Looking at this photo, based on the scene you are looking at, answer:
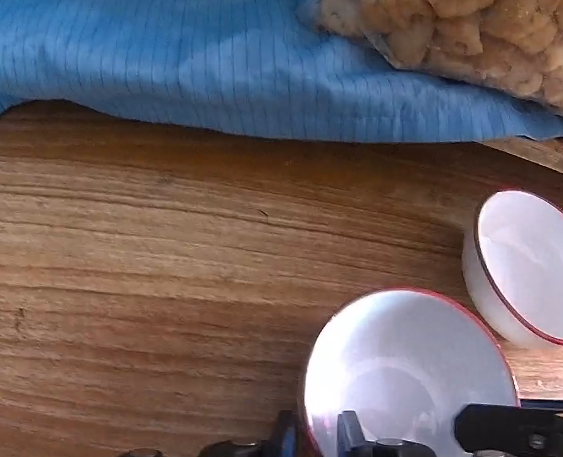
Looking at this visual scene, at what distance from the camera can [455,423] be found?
0.155 metres

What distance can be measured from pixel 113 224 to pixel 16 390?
0.282ft

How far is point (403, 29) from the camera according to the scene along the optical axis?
0.586 ft

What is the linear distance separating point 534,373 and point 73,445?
219mm

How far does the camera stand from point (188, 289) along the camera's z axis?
0.194 metres

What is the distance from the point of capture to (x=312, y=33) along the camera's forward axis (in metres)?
0.193

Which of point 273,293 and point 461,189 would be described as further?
point 461,189

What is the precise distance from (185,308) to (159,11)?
0.134 metres

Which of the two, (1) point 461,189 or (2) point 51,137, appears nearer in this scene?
(2) point 51,137

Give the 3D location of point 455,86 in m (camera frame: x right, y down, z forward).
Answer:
(0.077, -0.068, 0.195)

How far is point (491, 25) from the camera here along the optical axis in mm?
163

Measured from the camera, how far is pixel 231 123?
0.201 meters

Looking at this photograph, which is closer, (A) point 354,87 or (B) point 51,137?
(A) point 354,87

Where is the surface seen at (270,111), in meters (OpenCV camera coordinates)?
(-0.005, -0.050, 0.191)

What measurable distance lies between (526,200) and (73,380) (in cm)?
23.4

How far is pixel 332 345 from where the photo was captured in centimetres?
15.7

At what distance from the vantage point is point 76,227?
0.655 ft
